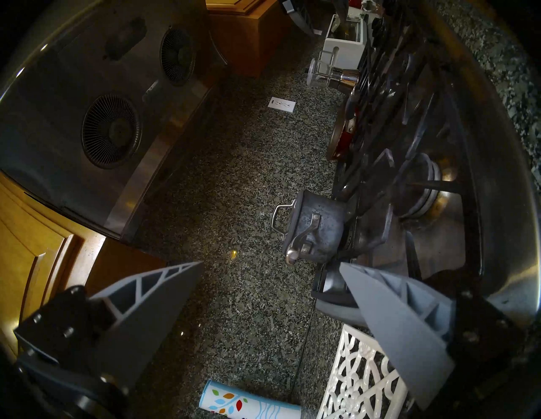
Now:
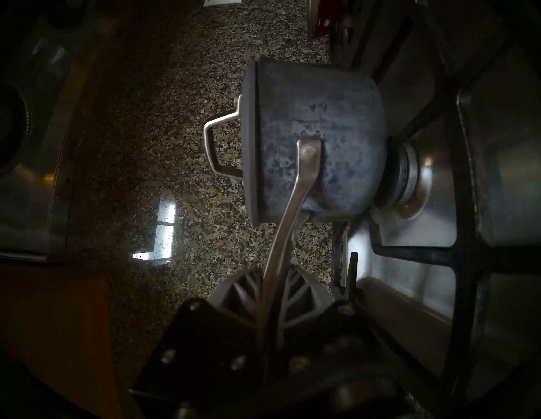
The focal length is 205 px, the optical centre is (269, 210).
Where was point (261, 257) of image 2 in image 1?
[272, 273]
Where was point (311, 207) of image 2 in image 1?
[312, 240]
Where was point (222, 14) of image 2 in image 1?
[279, 118]
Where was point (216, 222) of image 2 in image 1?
[250, 246]
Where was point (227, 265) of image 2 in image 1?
[250, 273]
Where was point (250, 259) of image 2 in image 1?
[265, 273]
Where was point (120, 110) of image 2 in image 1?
[202, 160]
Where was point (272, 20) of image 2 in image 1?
[308, 133]
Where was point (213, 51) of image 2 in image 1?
[269, 144]
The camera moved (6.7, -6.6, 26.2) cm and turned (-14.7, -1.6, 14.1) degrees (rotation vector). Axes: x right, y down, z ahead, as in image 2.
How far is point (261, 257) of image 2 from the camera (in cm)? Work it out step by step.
In image 1: (272, 273)
Lens distortion: small
Corrected for the turn = (272, 273) rotated by (14.7, 1.6, -14.1) degrees = (286, 216)
Parallax in y = 216 − 257 = -41 px
Pixels from centre = 216 − 210 = 6 px
Depth = (focal length × move down − pixels from centre × move ahead) ÷ parallax = (205 × (-6.6) − 6 × 26.2) ÷ (-41) = (-1353 − 157.2) ÷ (-41) = -1510.2 ÷ (-41) = 36.8 cm
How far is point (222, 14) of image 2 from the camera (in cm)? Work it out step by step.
In image 1: (279, 118)
Lens distortion: too large to triangulate
Estimated depth ≈ 45.6 cm
